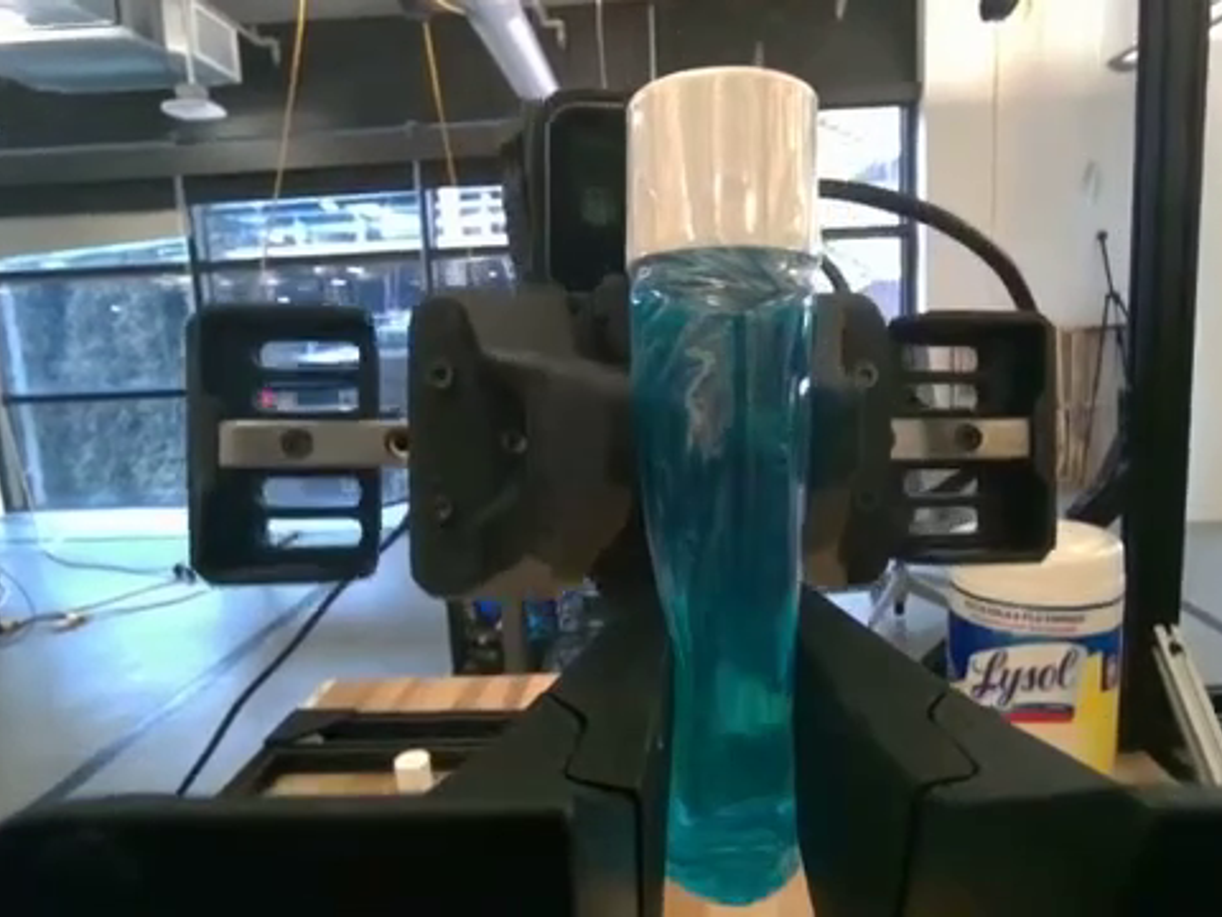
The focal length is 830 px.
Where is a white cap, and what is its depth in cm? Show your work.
Position in the image: (721, 118)
Endpoints: (630, 166), (814, 162)
Size in pixels = √((814 − 630)² + (166 − 162)²) = 184 px
Actual size ≈ 2.1 cm
Depth = focal length × actual size / size in pixels = 830 × 2.1 / 184 = 9.5 cm
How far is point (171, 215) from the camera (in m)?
4.789
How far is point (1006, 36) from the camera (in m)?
4.439
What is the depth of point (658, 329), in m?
0.093
